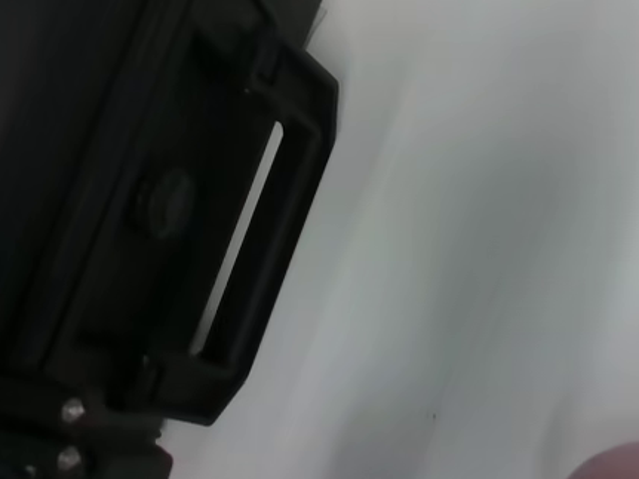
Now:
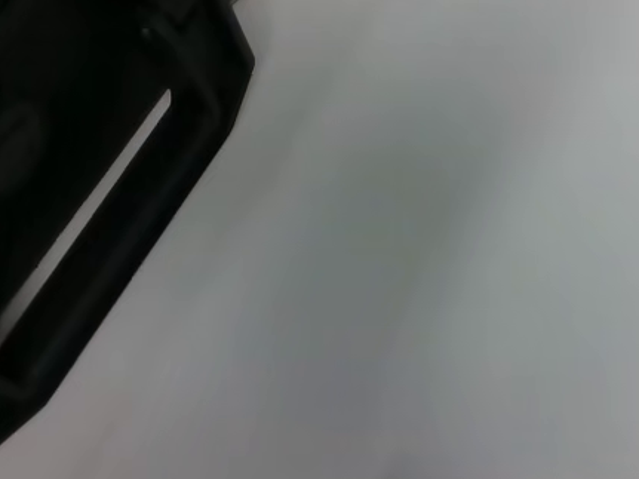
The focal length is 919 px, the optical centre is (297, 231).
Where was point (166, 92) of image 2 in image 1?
[276, 123]
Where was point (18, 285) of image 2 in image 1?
[206, 296]
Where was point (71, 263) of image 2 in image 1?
[238, 270]
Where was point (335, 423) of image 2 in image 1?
[469, 347]
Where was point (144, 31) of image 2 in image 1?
[245, 91]
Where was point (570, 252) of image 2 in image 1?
[632, 166]
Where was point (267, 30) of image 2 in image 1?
[344, 50]
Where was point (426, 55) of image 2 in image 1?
[475, 36]
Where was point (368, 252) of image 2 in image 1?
[464, 207]
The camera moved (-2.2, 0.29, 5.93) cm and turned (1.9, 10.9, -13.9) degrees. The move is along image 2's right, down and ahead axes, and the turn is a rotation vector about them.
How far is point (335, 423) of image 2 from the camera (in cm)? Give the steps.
In image 1: (469, 347)
Lens distortion: small
Corrected for the turn = (469, 347) rotated by (-1.9, -10.9, 13.9) degrees = (258, 393)
Parallax in x = 258 - 335 = -77 px
Pixels from centre = 258 - 297 = -39 px
Depth = (focal length * move right - pixels from centre * move ahead) / parallax = (919 * (-2.2) - (-39) * 5.93) / (-77) = (-2021.8 - (-231.27)) / (-77) = -1790.53 / (-77) = 23.3 cm
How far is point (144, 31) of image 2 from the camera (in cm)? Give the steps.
In image 1: (245, 91)
Lens distortion: small
Corrected for the turn = (245, 91) rotated by (-1.9, -10.9, 13.9) degrees = (101, 89)
Parallax in y = 89 - 31 = 58 px
Pixels from centre = 89 - 231 = -142 px
Depth = (focal length * move down - pixels from centre * move ahead) / parallax = (919 * 0.29 - (-142) * 5.93) / 58 = (266.51 - (-842.06)) / 58 = 1108.57 / 58 = 19.1 cm
